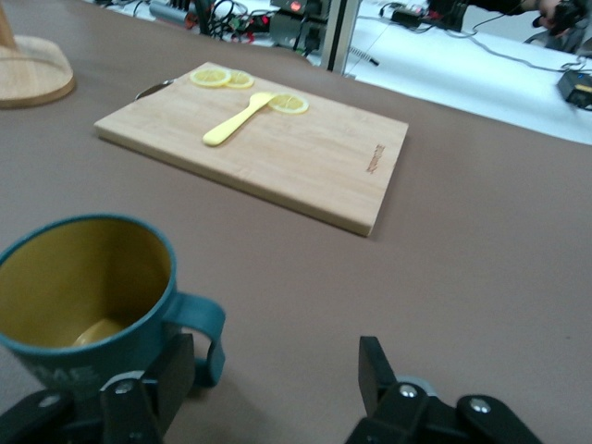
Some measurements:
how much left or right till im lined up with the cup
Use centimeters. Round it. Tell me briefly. 13 cm left, roughly.
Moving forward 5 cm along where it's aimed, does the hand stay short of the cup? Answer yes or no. yes
